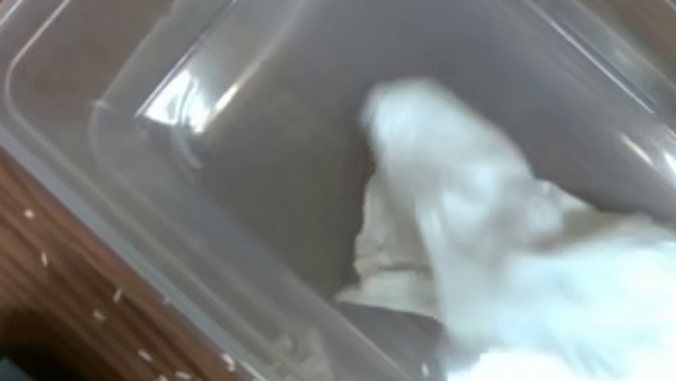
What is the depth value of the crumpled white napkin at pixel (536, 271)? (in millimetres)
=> It's 286 millimetres away.
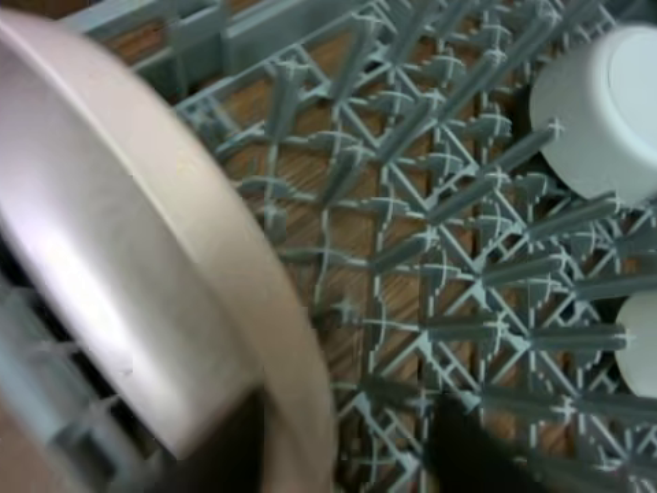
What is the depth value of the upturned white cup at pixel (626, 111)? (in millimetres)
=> It's 245 millimetres away.
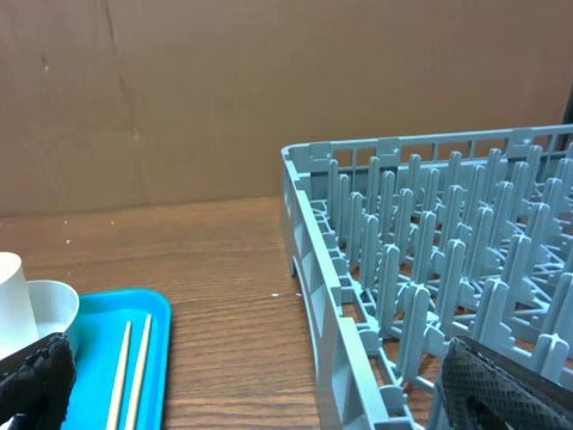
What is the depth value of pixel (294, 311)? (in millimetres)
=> It's 387 millimetres away.
